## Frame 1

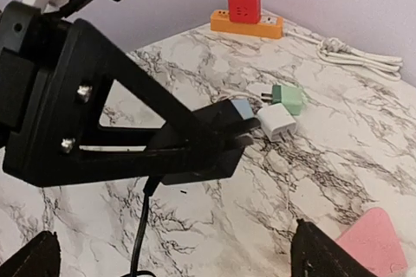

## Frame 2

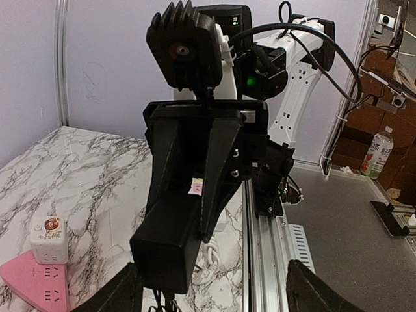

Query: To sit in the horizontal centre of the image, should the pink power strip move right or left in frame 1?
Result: left
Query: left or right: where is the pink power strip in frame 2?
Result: left
